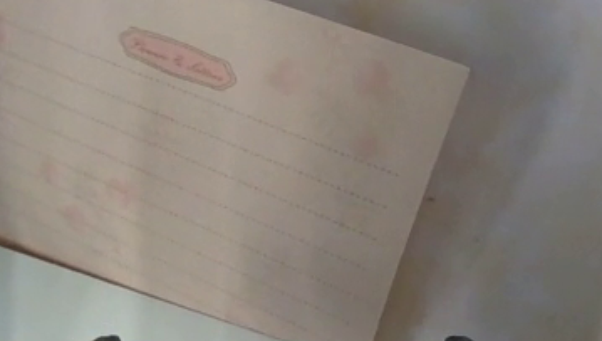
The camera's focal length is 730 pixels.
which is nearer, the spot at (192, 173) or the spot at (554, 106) The spot at (554, 106)
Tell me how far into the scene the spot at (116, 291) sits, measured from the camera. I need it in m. 0.222m
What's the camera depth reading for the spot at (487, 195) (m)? 0.186m
